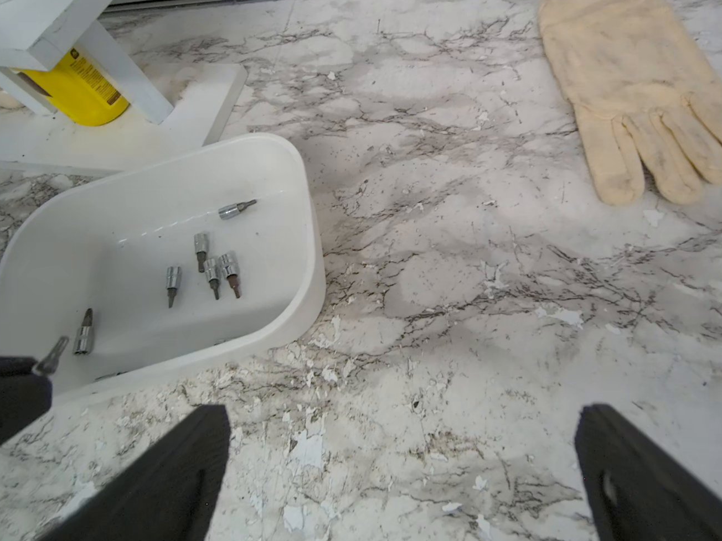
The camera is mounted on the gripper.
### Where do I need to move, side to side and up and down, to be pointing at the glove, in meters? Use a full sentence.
Lining up the fingers on the glove means moving them 0.216 m right and 0.034 m up.

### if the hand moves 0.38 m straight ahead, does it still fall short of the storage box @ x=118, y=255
nope

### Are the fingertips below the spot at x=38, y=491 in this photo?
Nope.

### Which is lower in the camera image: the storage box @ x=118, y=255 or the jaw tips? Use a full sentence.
The jaw tips are lower in the camera image.

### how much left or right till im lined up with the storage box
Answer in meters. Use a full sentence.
The horizontal offset in the image from the tool tip to the storage box is 0.259 m left.

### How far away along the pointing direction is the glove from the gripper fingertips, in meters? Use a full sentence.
In the gripper's forward direction, the gap from the tips to the glove measures 0.288 m.

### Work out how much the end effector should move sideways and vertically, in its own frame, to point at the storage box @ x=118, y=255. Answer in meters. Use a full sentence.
To center the storage box @ x=118, y=255 on the tool axis, the gripper moves 0.259 m left and 0.097 m down.

